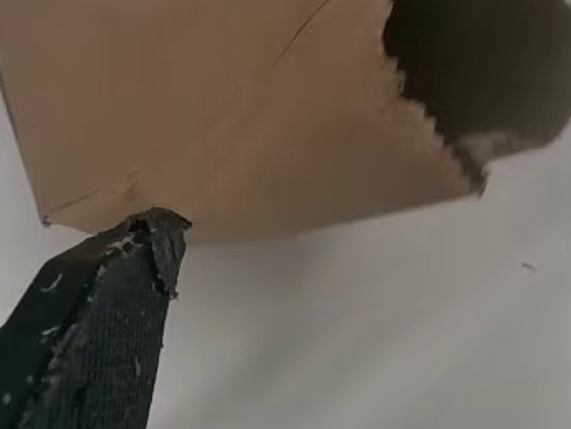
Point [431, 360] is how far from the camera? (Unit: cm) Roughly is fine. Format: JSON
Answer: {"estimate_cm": 23}
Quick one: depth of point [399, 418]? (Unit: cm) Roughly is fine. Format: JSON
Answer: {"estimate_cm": 22}
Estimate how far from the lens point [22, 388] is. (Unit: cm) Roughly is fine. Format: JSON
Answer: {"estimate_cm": 6}
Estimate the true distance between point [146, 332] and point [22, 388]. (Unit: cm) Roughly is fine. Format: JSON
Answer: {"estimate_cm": 3}
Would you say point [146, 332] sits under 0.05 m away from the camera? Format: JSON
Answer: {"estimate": false}
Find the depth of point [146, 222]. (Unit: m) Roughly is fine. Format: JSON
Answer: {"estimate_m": 0.10}
